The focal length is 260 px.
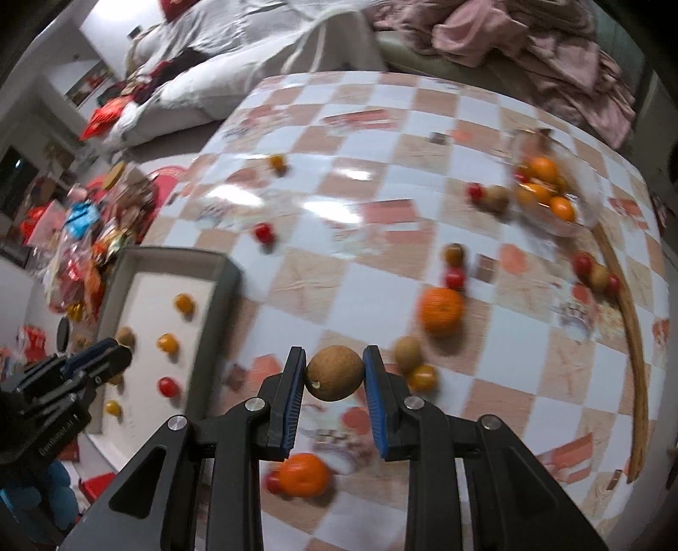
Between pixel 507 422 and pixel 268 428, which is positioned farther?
pixel 507 422

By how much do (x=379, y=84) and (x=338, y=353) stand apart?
418mm

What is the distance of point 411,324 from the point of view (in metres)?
0.20

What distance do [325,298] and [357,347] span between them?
0.05 meters

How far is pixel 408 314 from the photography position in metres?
0.20

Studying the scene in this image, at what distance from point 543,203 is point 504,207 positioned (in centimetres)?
4.3

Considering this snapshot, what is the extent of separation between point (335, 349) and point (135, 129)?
2.27 metres

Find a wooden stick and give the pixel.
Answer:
(636, 339)

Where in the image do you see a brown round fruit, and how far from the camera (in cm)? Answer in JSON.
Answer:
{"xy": [335, 372], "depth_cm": 10.3}

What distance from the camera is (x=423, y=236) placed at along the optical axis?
0.22m

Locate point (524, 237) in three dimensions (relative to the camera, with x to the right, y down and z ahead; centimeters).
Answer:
(18.7, -5.0, 20.0)

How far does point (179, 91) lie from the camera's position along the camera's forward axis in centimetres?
93.8

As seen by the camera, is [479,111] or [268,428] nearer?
[268,428]

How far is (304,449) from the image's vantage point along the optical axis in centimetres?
18.6

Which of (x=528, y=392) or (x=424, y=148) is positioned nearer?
(x=528, y=392)

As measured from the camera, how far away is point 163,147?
148.2 centimetres

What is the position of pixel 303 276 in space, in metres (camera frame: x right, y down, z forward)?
(-0.027, -0.012, 0.238)

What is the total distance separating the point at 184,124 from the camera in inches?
48.29

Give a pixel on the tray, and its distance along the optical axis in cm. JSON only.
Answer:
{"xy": [225, 271], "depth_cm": 22.8}

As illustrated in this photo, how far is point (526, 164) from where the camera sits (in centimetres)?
19.9
